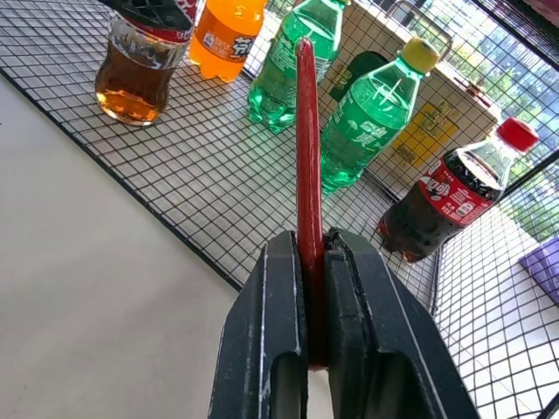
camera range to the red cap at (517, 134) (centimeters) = 27.7
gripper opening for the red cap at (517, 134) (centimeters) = 2.8
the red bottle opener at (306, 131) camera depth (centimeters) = 9.5
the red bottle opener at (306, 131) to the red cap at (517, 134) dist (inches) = 10.4
